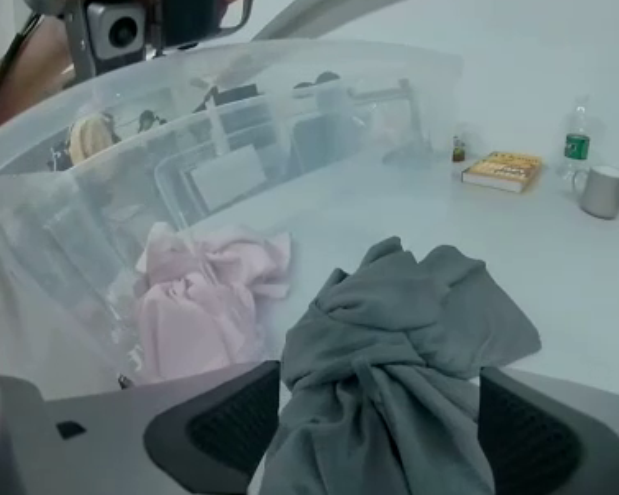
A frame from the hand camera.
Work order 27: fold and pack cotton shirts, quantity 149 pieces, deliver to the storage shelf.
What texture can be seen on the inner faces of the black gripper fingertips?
Fine ridges
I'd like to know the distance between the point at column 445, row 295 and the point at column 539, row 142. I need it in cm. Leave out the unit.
65.6
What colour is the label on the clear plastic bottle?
Green
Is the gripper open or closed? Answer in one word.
Open
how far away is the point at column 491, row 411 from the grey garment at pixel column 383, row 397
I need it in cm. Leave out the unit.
9.1
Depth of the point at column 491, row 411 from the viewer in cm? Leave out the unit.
5.6
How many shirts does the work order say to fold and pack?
The work order says to fold and pack 149 shirts.
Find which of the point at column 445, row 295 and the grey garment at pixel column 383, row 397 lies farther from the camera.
point at column 445, row 295
